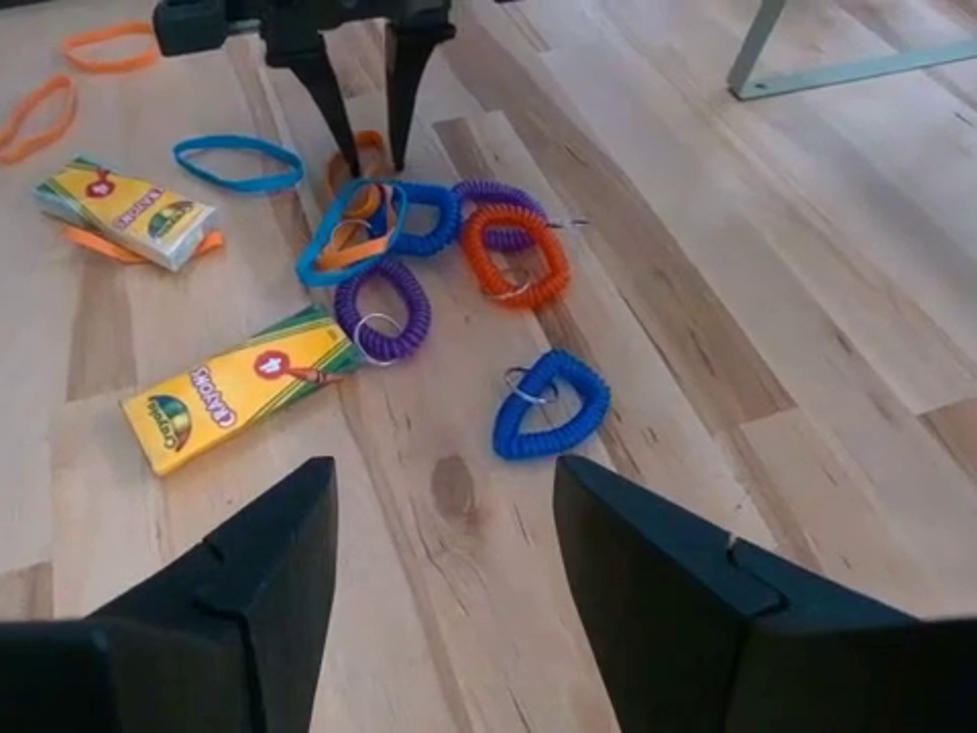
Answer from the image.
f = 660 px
- Sideways distance, fingertips to the blue coil at x=515, y=446? [centimetres]
- Right: 3.7cm
- if the hand moves 7cm straight ahead, does it still fall short of the yellow crayon box at x=190, y=414
(Y/N)
- Y
- How much do the fingers need to go left or right to get in line with the yellow crayon box at x=190, y=414? [centimetres]
- Left: 9.6cm
- find the forward offset of the blue coil at x=515, y=446 from the fingertips along the tool axis
[centimetres]
- 14.0cm
